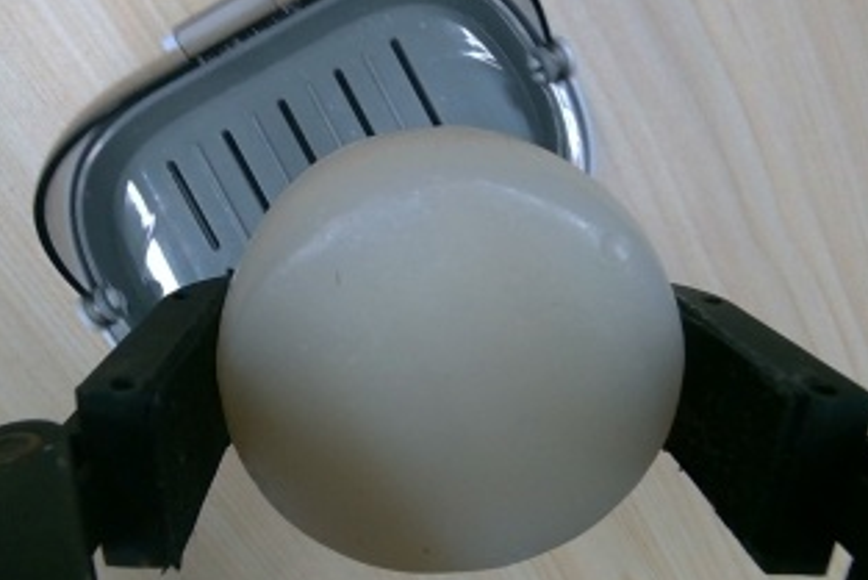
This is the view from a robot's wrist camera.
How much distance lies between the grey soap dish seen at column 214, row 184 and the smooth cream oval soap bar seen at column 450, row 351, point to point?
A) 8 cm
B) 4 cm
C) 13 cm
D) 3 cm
C)
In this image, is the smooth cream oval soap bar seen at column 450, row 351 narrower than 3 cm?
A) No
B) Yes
A)
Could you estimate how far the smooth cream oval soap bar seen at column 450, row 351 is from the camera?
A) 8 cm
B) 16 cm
A)
